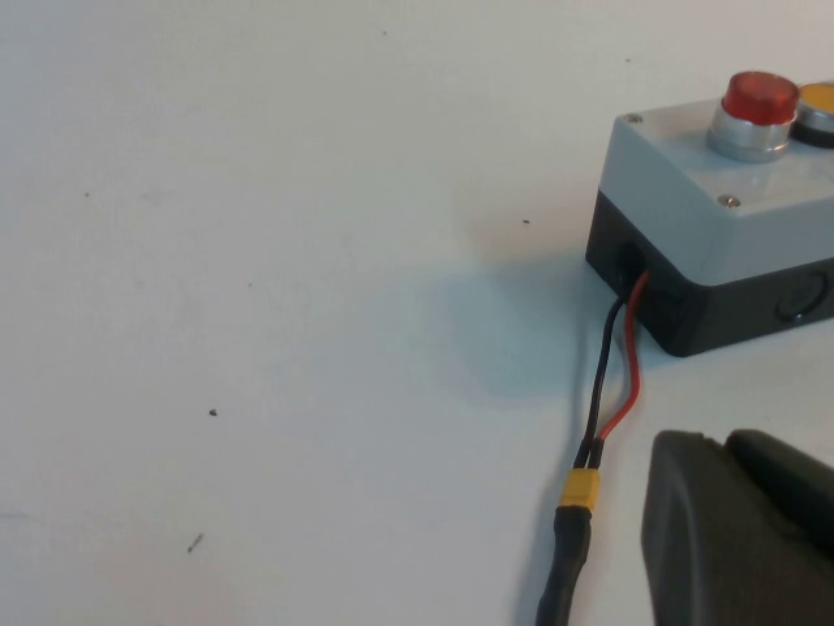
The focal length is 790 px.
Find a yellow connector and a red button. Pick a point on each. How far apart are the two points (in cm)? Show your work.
Yellow connector: at (580, 492), depth ≈ 25.5 cm
Red button: at (762, 98), depth ≈ 26.7 cm
Difference in the image plane ≈ 14.4 cm
Depth difference = 26.7 - 25.5 = 1.2 cm
Distance = √(difference in the image plane² + depth difference²) = √(14.4² + 1.2²) = 14.4 cm
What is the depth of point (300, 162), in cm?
41.0
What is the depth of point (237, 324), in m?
0.319
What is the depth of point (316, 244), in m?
0.357
